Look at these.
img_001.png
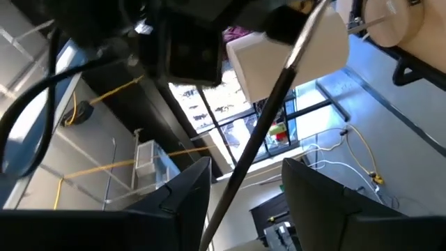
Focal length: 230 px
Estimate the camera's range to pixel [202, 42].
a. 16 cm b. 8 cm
a. 16 cm
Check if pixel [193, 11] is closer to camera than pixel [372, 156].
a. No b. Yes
b. Yes
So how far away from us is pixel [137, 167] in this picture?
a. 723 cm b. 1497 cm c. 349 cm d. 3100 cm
c. 349 cm
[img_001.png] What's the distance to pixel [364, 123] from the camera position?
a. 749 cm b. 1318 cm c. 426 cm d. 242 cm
d. 242 cm
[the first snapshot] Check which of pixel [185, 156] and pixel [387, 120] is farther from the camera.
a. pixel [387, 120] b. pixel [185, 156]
b. pixel [185, 156]
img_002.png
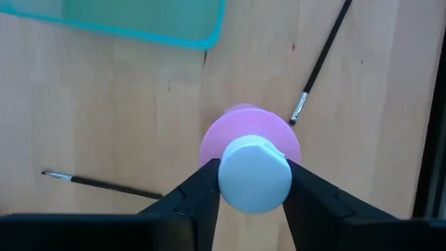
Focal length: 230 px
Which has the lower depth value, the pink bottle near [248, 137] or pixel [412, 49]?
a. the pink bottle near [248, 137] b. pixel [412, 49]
a. the pink bottle near [248, 137]
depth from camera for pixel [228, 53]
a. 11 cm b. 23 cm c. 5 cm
b. 23 cm
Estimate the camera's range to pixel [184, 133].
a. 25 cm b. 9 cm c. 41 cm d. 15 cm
a. 25 cm
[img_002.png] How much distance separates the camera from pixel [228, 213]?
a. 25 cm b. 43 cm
a. 25 cm
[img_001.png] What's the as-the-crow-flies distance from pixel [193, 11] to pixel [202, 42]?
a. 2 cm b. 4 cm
b. 4 cm
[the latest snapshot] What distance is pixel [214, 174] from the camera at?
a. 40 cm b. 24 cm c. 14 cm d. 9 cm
d. 9 cm
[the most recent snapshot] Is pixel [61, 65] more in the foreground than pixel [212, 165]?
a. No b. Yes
a. No
